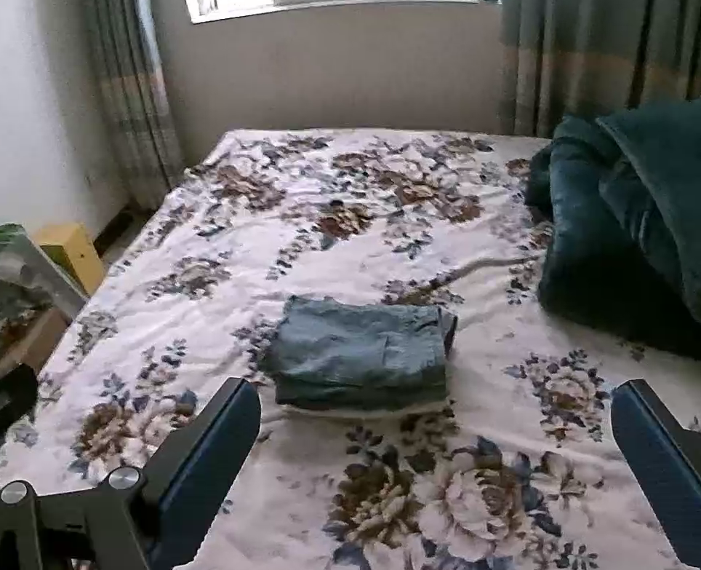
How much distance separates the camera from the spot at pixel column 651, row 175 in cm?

approximately 84 centimetres

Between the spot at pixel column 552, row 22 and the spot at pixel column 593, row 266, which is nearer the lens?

the spot at pixel column 593, row 266

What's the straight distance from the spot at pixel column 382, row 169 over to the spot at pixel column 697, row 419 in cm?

approximately 122 centimetres

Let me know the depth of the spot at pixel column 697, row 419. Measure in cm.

approximately 68 centimetres

